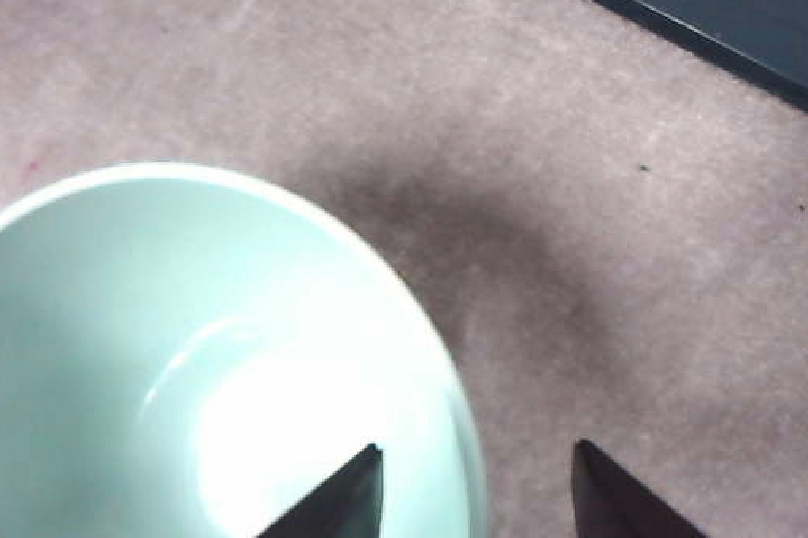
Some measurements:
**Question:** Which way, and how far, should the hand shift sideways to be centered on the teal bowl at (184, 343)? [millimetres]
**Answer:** It's 69 millimetres left.

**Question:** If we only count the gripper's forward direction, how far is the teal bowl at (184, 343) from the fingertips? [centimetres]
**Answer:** Roughly 4.9 centimetres ahead of the tips.

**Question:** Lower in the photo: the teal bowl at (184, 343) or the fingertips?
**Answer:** The fingertips are lower in the photo.

